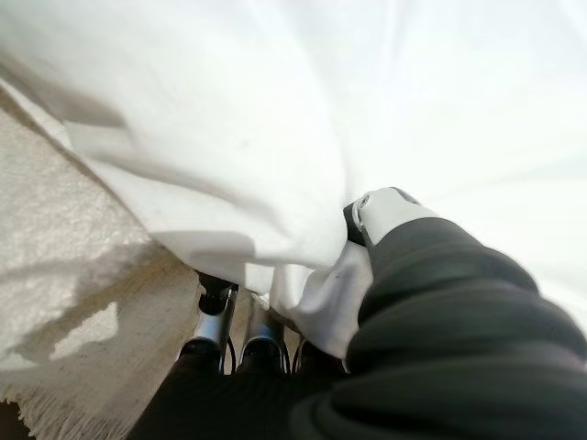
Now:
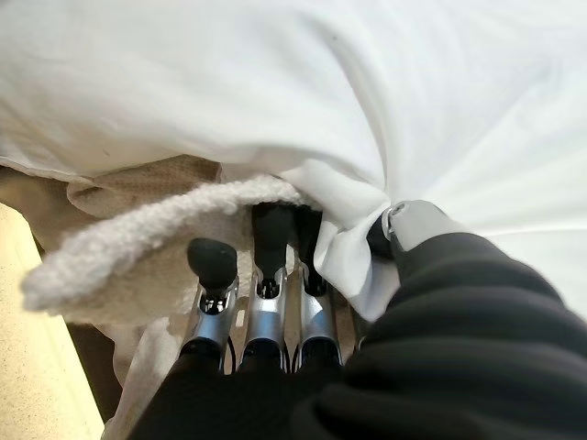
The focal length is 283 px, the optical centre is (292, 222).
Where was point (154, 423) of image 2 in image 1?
on the gripper
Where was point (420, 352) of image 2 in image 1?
on the gripper
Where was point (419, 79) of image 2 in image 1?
out of view
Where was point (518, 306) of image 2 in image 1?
on the gripper
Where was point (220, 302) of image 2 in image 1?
on the gripper
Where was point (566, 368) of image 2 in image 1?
on the gripper
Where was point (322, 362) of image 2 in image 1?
on the gripper
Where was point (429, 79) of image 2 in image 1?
out of view
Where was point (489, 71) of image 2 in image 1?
out of view
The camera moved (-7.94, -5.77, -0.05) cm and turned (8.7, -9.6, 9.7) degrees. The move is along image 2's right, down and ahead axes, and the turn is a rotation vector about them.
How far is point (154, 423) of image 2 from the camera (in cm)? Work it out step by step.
Match in image 1: it moves with the camera, so can't triangulate
Depth by eye ≈ 5.8 cm
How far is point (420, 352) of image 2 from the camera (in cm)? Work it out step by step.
Match in image 1: it moves with the camera, so can't triangulate
Depth by eye ≈ 4.9 cm
